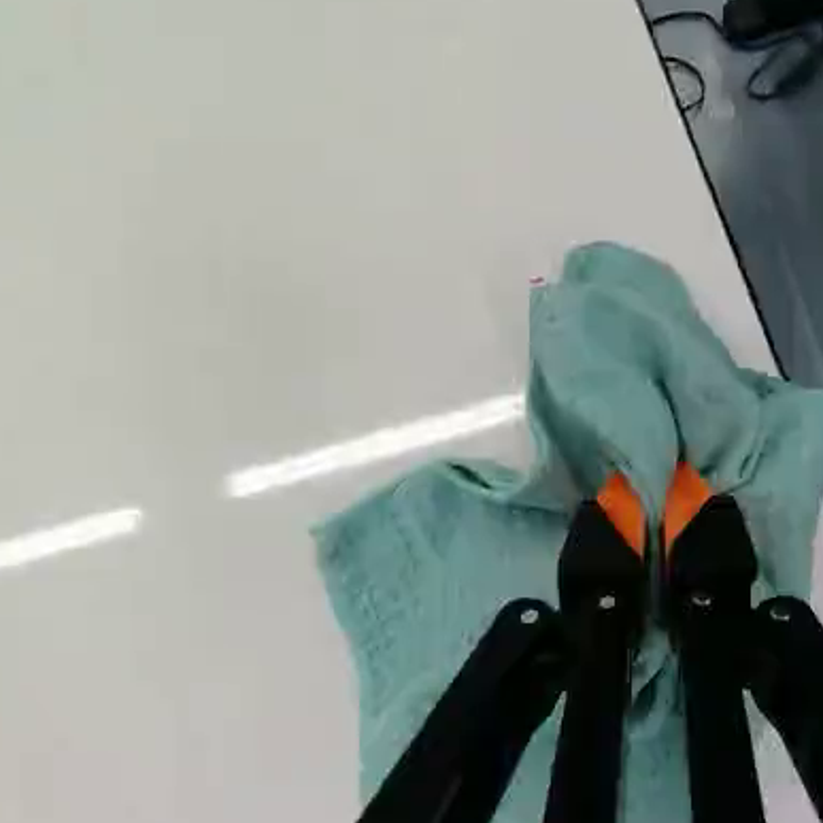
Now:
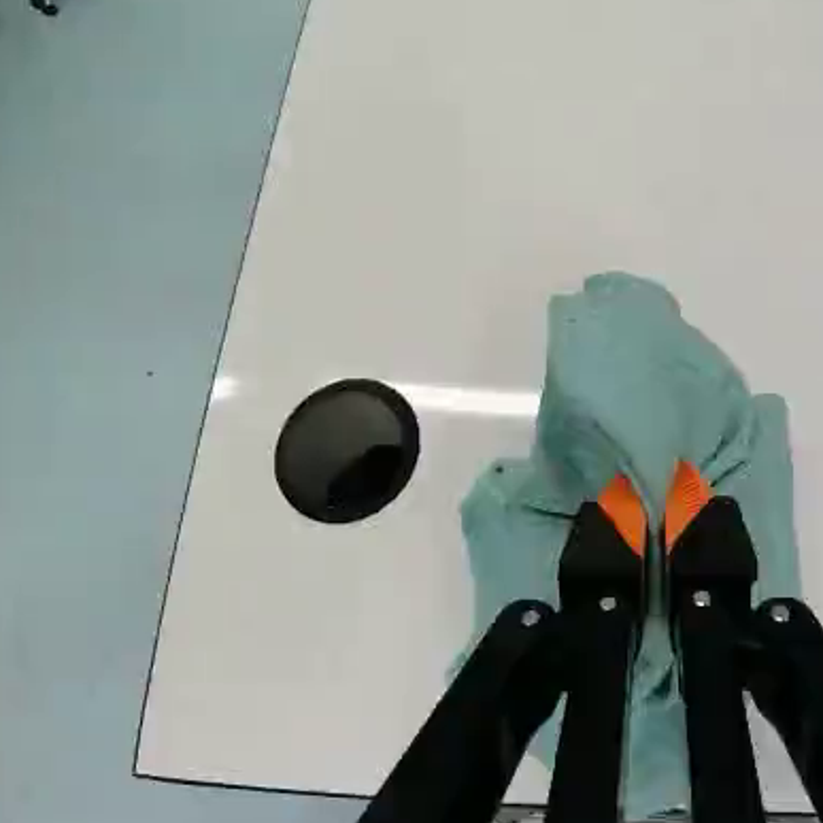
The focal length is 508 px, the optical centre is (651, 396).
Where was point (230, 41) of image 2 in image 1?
out of view
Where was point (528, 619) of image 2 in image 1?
on the gripper
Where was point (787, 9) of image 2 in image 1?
out of view
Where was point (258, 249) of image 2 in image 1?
out of view
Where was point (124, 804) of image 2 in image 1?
out of view
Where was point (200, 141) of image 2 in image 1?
out of view
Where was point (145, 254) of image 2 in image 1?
out of view
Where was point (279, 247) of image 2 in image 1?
out of view
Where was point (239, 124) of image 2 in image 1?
out of view
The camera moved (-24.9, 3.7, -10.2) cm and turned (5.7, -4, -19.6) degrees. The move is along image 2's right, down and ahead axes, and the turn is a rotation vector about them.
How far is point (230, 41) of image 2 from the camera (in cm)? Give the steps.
Match in image 1: out of view, so can't triangulate
Depth ≈ 128.8 cm
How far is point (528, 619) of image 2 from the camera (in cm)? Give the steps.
Match in image 1: it moves with the camera, so can't triangulate
Depth ≈ 12.2 cm
